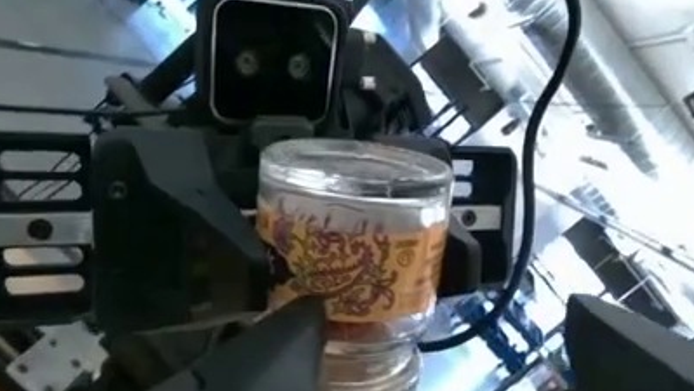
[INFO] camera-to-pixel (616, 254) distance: 14 feet
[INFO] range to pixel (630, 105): 13 feet
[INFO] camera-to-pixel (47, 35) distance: 11 feet
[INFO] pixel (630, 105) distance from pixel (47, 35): 12 feet
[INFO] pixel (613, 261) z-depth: 14 feet
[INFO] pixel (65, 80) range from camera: 10 feet
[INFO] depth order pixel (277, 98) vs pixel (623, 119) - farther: Pixel (623, 119)
